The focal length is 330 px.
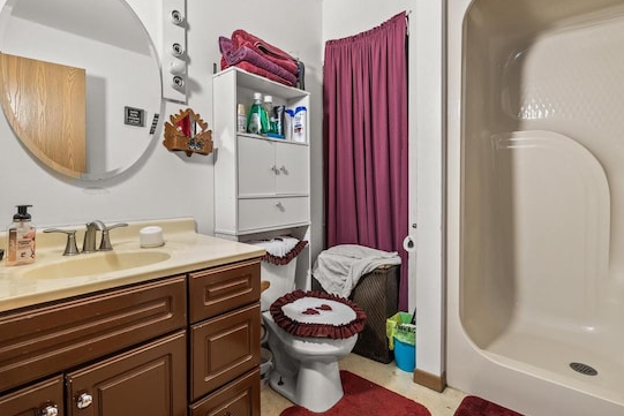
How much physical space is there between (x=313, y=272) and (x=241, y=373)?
102cm

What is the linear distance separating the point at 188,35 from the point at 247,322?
1378 millimetres

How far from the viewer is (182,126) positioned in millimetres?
1573

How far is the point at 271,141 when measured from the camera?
5.96 ft

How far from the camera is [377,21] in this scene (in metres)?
2.11

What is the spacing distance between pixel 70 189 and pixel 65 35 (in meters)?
0.59

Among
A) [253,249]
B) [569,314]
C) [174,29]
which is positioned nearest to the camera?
[253,249]

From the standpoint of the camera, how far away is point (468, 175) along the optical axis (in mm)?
1687

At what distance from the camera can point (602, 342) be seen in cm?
169

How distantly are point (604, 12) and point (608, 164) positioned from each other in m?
0.79

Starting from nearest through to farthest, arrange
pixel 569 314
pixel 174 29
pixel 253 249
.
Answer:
pixel 253 249, pixel 174 29, pixel 569 314

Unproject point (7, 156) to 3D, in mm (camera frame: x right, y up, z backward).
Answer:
(-1057, 182, -1141)

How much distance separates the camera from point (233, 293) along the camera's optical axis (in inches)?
47.0

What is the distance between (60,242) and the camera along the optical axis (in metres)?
1.25

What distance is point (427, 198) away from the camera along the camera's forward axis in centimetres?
165

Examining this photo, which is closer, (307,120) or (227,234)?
(227,234)

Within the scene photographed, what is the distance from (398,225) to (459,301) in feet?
1.90

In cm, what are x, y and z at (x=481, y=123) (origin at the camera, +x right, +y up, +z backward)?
(95, 47, -180)

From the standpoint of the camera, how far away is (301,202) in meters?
2.03

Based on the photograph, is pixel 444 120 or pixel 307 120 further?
pixel 307 120

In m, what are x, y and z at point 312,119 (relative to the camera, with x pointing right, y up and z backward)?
(0.00, 0.63, -2.29)

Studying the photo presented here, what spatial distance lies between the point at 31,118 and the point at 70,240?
18.3 inches

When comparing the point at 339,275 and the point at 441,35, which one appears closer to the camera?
the point at 441,35
